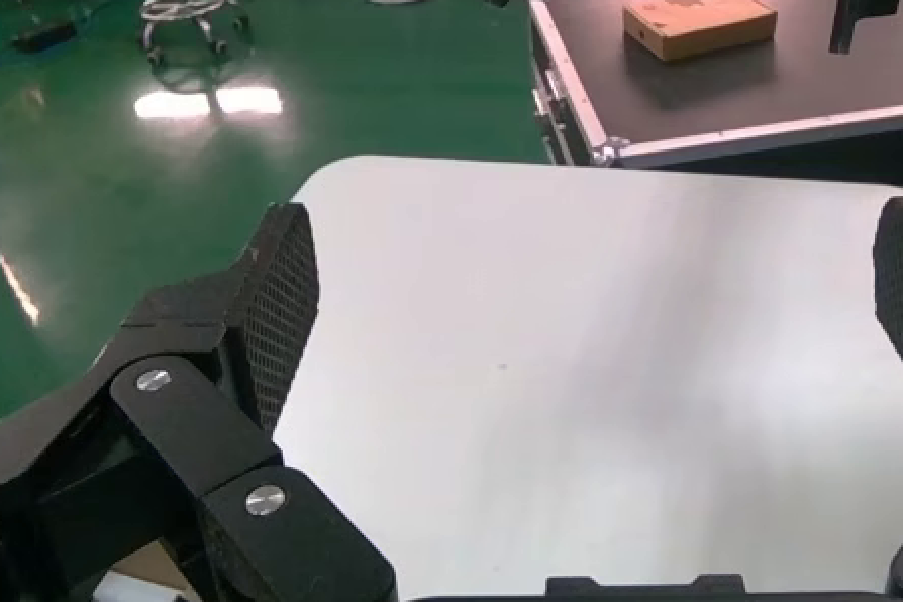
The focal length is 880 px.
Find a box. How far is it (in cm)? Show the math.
Location: (687, 25)
Opposite edges: (630, 37), (764, 6)
Apparent size = √((764 − 630)² + (37 − 6)²) = 138 px
True size ≈ 27.1 cm
Depth = focal length × true size ÷ apparent size = 880 × 27.1 ÷ 138 = 172.8 cm
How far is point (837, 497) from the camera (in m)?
0.509
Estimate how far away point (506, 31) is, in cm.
308.7
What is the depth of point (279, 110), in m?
2.633
